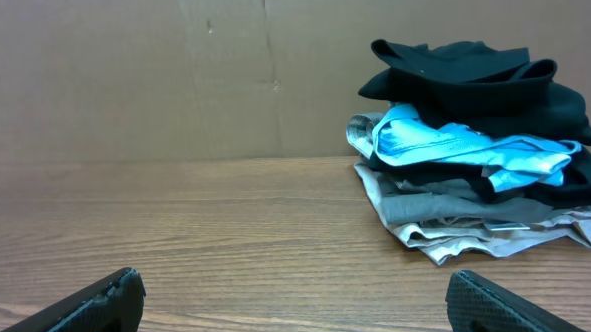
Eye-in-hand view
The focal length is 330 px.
For this image, is the camera closer to the surface at (371, 308) or not, when compared with the surface at (286, 182)? True or false? Answer: true
Report the depth value at the brown cardboard wall at (177, 70). Tell me briefly. Answer: It's 23 inches away.
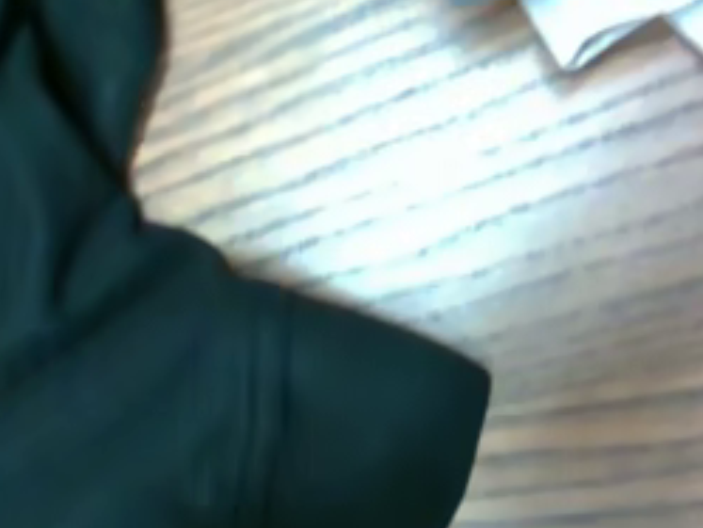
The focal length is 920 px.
Report the depth value at the sleeve at (343, 470). Tell me briefly. Answer: It's 10 inches away.
